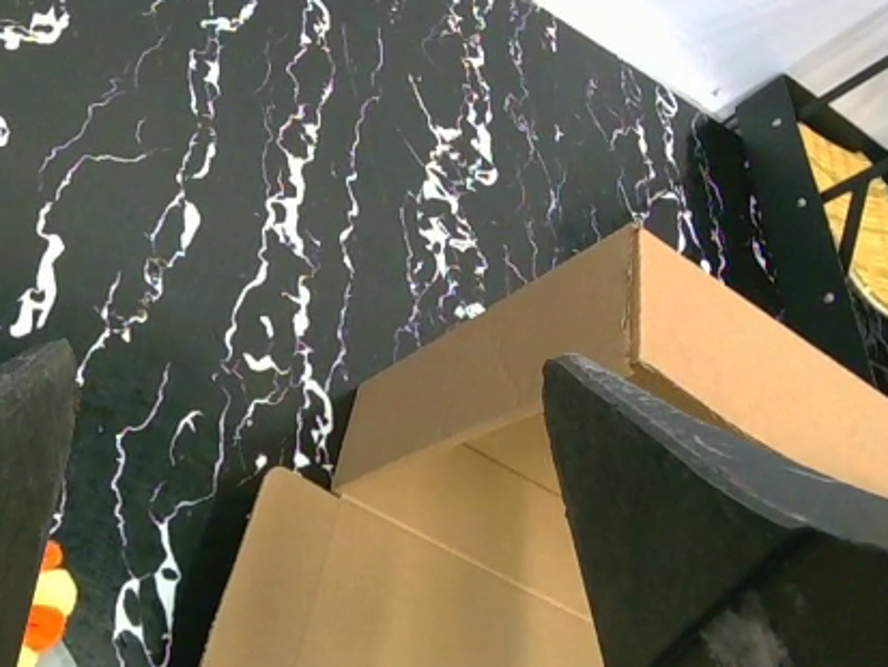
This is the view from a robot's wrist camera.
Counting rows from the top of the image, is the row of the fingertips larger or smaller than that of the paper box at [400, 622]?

smaller

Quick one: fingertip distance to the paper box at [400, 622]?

approximately 27.9 cm

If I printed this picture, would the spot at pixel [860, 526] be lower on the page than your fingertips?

yes

